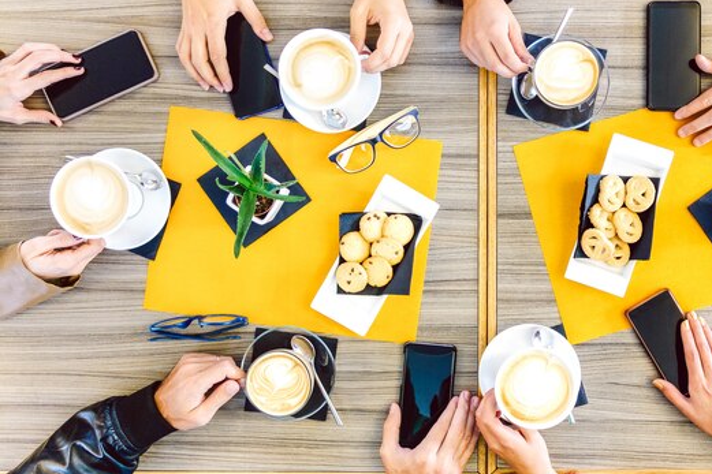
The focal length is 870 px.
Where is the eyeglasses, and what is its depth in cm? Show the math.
Location: (198, 332)
Opposite edges: (149, 331), (248, 323)
Span in the image = √((248 − 149)² + (331 − 323)²) = 99 px
Actual span ≈ 13.5 cm
Depth = focal length × actual span ÷ span in the image = 870 × 13.5 ÷ 99 = 118.6 cm
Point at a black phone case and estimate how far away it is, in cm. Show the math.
Location: (673, 53)
Opposite edges: (670, 109), (675, 2)
Span in the image = √((675 − 670)² + (109 − 2)²) = 107 px
Actual span ≈ 14.8 cm
Depth = focal length × actual span ÷ span in the image = 870 × 14.8 ÷ 107 = 120.3 cm
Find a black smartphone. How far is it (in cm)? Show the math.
Location: (103, 75)
Opposite edges: (51, 108), (146, 48)
Span in the image = √((146 − 51)² + (108 − 48)²) = 112 px
Actual span ≈ 15.6 cm
Depth = focal length × actual span ÷ span in the image = 870 × 15.6 ÷ 112 = 121.2 cm
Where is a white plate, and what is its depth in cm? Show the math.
Location: (372, 305)
Opposite edges: (338, 323), (410, 187)
Span in the image = √((410 − 338)² + (323 − 187)²) = 154 px
Actual span ≈ 20.9 cm
Depth = focal length × actual span ÷ span in the image = 870 × 20.9 ÷ 154 = 118.1 cm
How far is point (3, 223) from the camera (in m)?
1.204
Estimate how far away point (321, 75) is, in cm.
113.1
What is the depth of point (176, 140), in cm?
120.1
